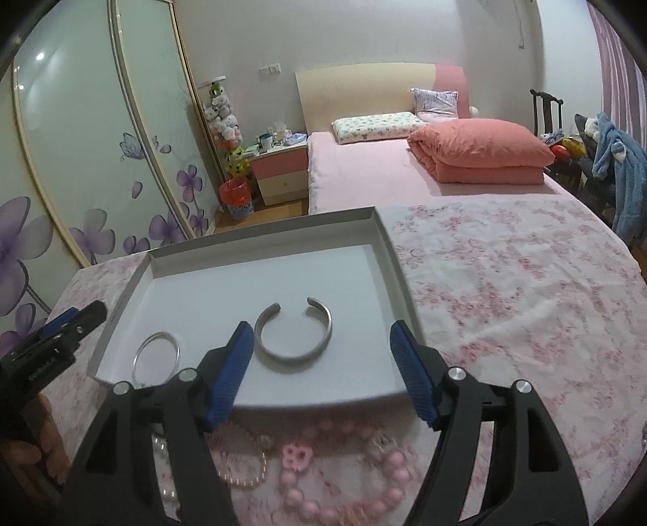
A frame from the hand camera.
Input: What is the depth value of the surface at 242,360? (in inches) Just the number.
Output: 3.7
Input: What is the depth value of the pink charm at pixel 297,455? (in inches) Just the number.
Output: 5.2
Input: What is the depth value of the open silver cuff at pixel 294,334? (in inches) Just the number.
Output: 8.2
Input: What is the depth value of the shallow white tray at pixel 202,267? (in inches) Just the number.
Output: 11.9
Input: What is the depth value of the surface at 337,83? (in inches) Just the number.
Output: 63.5
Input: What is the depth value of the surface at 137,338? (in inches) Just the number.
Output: 9.0
